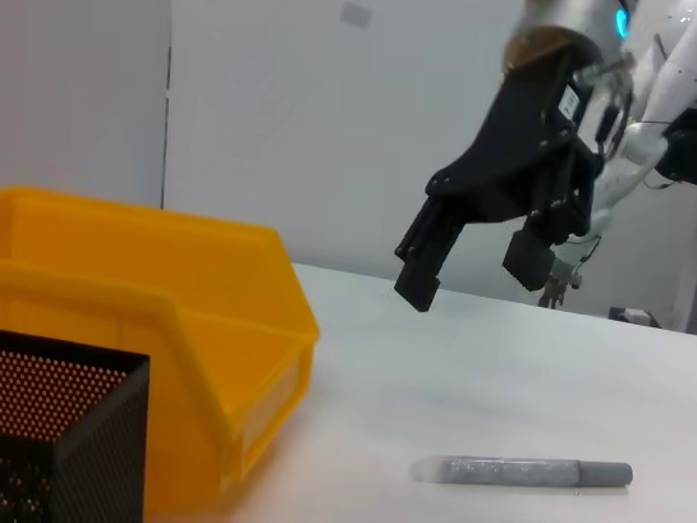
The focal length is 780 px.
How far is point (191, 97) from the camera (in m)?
0.85
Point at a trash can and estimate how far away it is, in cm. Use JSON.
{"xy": [97, 281], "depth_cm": 35.5}
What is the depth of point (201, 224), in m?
0.48
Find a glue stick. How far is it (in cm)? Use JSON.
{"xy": [523, 469], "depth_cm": 44.6}
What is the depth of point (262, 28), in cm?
82.3
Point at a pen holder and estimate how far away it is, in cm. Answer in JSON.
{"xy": [32, 421], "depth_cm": 32.2}
